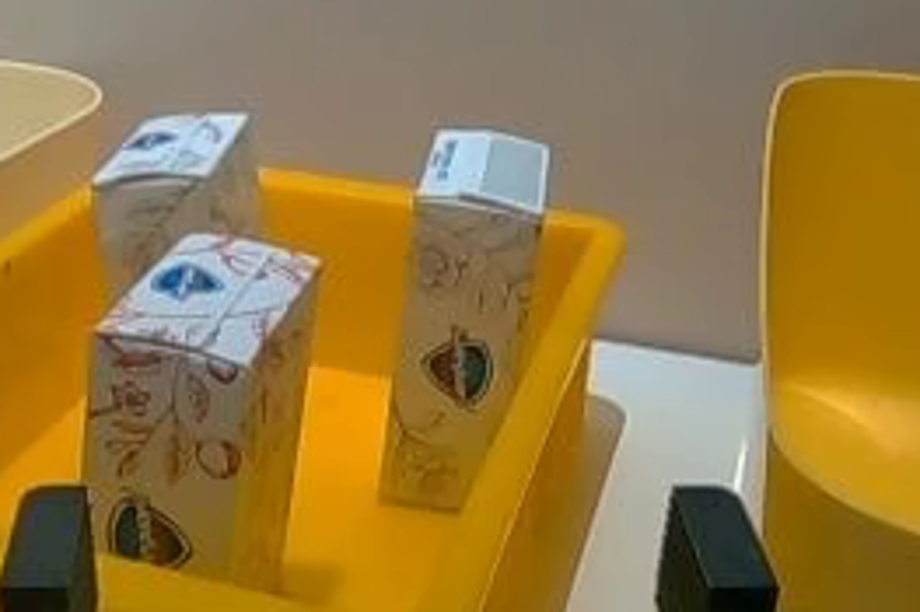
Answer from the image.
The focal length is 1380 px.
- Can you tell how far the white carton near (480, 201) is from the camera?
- About 37.1 cm.
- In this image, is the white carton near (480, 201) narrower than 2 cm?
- No.
